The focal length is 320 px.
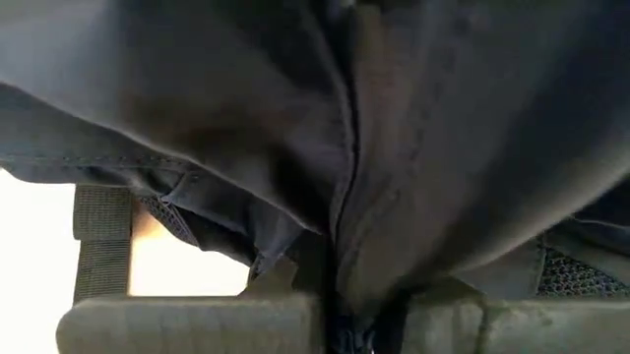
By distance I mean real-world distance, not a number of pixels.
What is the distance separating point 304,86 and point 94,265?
170 millimetres

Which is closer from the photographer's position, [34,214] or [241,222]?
[241,222]

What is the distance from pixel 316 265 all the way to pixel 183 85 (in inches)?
2.23

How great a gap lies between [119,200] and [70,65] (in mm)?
108

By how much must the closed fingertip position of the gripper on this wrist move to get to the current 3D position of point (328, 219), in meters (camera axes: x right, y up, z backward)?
(-0.006, 0.007, 0.024)

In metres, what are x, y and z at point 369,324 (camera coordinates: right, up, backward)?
(0.012, -0.032, -0.068)

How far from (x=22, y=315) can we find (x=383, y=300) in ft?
0.659

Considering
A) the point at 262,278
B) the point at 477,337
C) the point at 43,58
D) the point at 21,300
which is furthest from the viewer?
the point at 21,300

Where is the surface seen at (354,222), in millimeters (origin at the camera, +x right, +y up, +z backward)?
(10, -11, -74)

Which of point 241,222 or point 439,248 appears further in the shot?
point 241,222

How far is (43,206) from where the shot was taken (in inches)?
6.95

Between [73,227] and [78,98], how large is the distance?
0.397ft

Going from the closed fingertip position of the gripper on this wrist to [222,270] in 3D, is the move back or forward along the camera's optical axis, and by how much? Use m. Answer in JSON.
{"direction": "forward", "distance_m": 0.073}

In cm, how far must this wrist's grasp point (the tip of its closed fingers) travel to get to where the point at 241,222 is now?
3.6

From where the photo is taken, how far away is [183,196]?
10.9 cm

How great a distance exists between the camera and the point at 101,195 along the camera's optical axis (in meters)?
0.176

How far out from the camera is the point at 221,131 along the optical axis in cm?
8.6

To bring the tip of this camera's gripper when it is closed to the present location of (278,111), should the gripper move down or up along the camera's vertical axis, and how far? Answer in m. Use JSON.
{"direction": "up", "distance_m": 0.035}

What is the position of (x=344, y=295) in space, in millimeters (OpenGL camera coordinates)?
(7, -26, -70)

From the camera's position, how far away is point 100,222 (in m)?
0.178

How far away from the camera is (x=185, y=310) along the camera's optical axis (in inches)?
1.33

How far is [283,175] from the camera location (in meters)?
0.086

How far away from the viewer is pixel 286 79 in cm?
7.9

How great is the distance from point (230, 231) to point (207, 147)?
0.045m

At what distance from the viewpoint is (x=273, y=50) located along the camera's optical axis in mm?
78

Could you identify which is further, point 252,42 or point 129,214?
point 129,214

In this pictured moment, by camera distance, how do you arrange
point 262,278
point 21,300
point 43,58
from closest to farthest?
point 262,278 → point 43,58 → point 21,300
